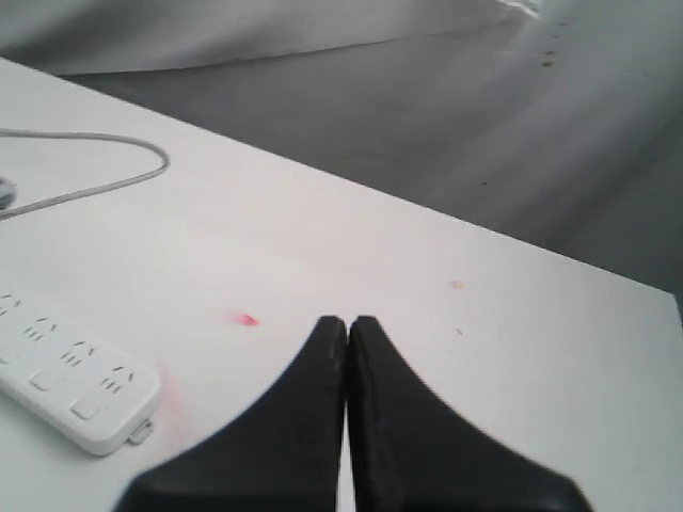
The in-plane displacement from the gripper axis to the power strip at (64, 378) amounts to 215 mm to the left and 176 mm down.
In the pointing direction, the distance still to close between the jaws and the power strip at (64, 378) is 251 mm.
